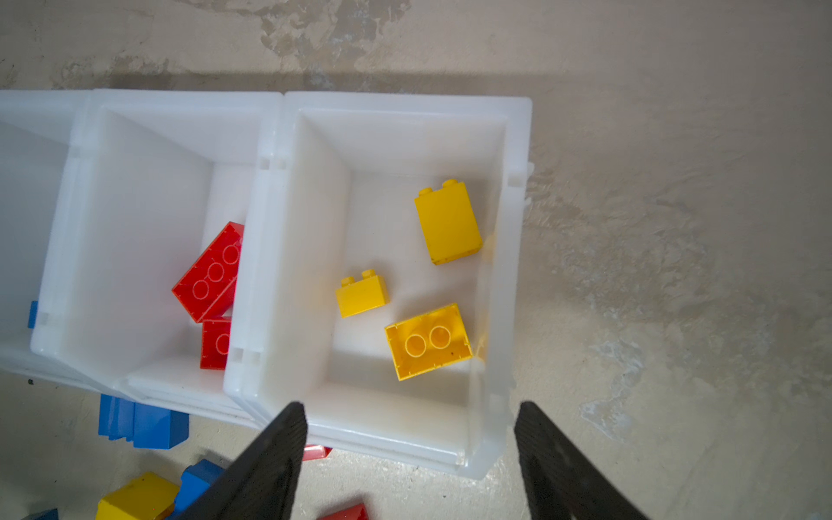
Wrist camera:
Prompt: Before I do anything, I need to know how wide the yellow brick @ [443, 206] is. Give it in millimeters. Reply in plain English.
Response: To fit around the yellow brick @ [443, 206], the fingers should spread 31 mm.

